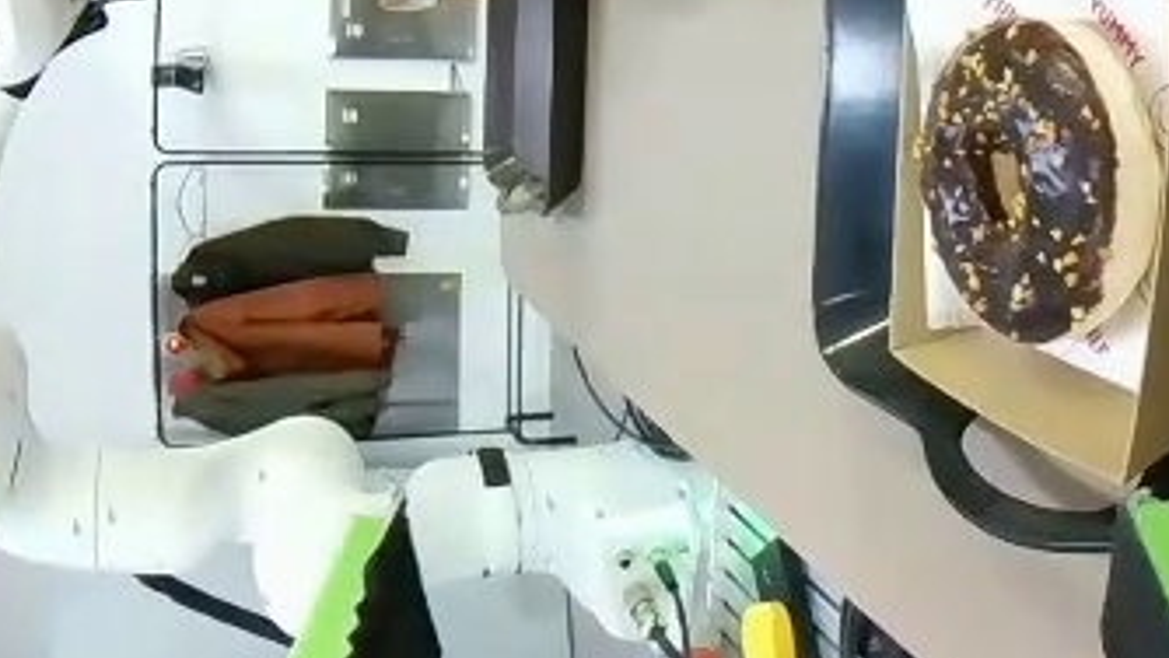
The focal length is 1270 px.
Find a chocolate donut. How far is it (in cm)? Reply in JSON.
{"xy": [1041, 173], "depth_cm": 33.8}
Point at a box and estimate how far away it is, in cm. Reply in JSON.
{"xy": [1079, 418], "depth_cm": 35.0}
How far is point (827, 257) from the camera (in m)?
0.493
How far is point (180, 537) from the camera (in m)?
0.973
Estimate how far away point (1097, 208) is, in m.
0.319
